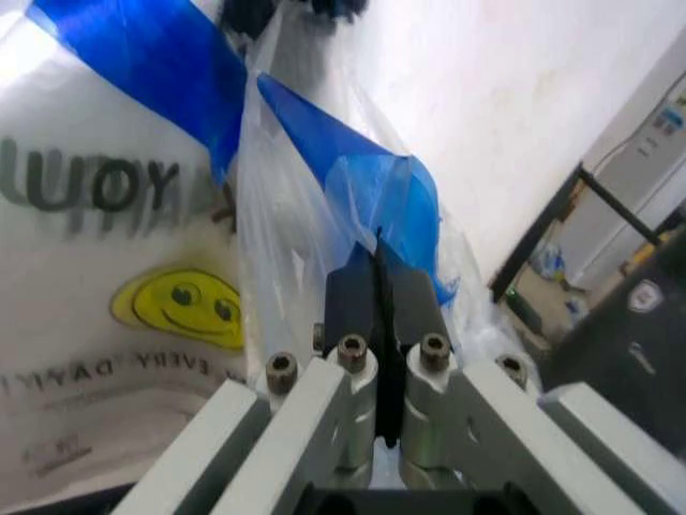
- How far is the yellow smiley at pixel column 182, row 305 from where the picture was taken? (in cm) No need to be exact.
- about 30 centimetres
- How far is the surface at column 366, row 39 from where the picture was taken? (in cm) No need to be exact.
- about 27 centimetres
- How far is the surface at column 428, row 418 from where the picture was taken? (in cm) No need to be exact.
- about 9 centimetres
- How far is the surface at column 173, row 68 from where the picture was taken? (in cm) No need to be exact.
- about 20 centimetres
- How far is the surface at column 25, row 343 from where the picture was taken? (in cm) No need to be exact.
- about 24 centimetres
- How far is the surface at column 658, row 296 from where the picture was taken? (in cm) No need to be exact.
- about 56 centimetres
